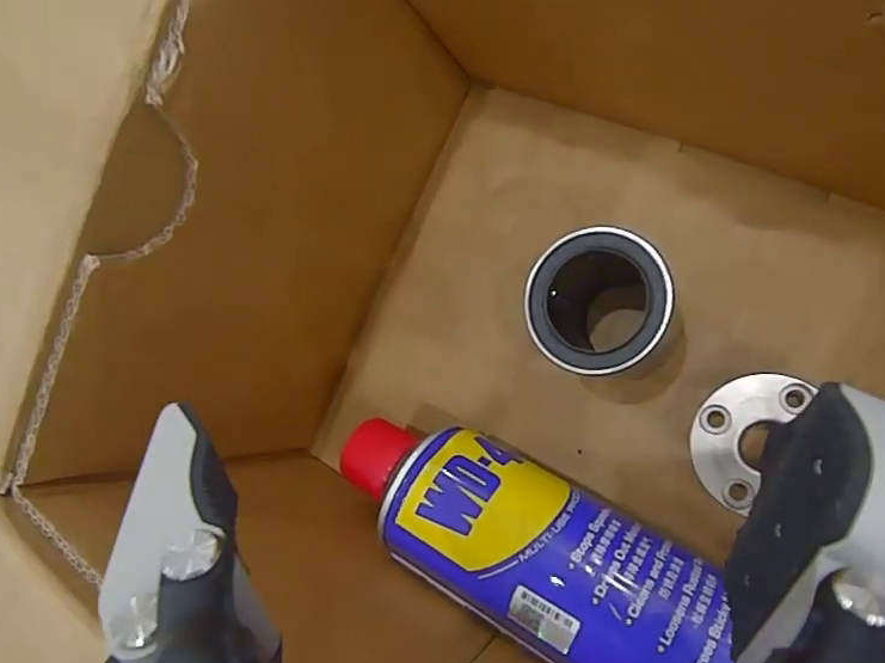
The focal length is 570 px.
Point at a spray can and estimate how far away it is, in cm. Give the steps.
Location: (565, 579)
Opposite edges: (498, 628), (587, 491)
Span in the image = sqrt((587 - 498)**2 + (628 - 491)**2) = 163 px
True span ~ 6.1 cm
Depth = focal length * true span / span in the image = 570 * 6.1 / 163 = 21.3 cm
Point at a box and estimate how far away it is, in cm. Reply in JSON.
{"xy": [711, 6], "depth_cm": 15.0}
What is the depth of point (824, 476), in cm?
8.3
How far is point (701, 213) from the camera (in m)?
0.25
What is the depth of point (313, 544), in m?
0.24
